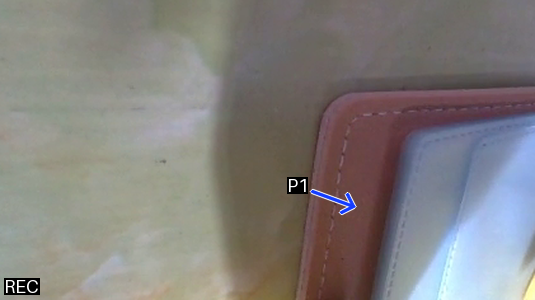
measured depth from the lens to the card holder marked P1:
8.5 cm.
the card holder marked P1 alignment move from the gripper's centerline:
Right: 0.2 cm, then up: 2.1 cm.
